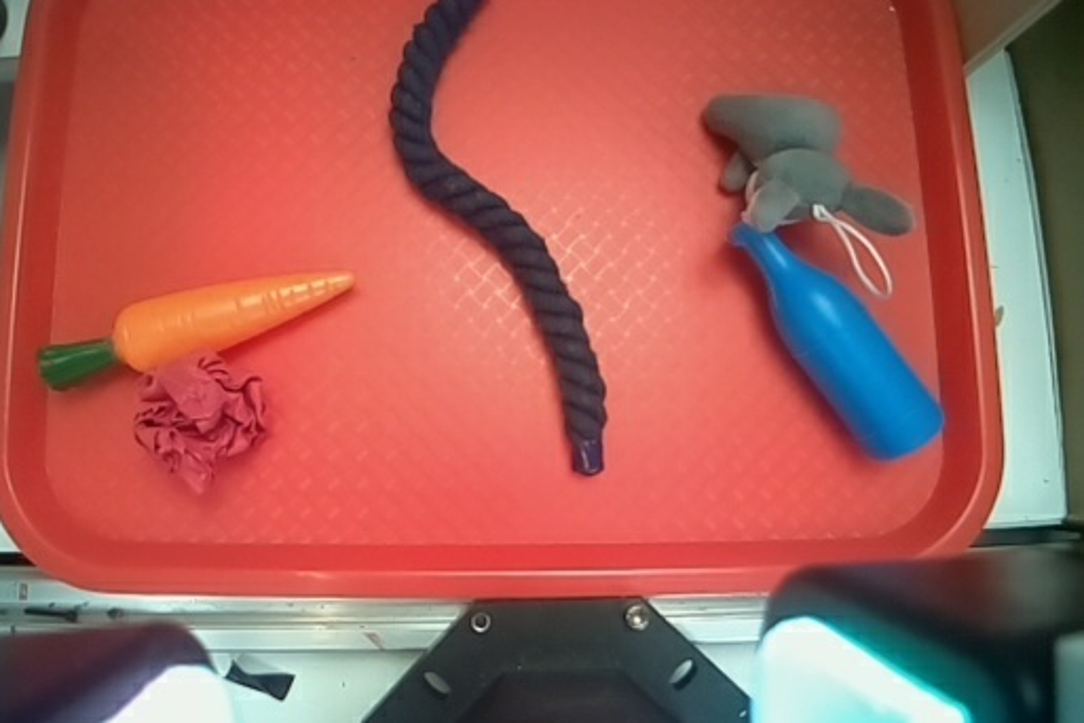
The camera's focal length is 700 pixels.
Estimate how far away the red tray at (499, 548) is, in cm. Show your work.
Physical size ≈ 40.5 cm
Edges: (1, 243), (983, 243)
Size in the image = 983 − 1 = 982 px
Depth = focal length × physical size ÷ size in the image = 700 × 40.5 ÷ 982 = 28.9 cm
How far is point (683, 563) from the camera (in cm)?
26.8
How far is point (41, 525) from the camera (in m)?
0.266
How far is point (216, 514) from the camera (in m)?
0.276
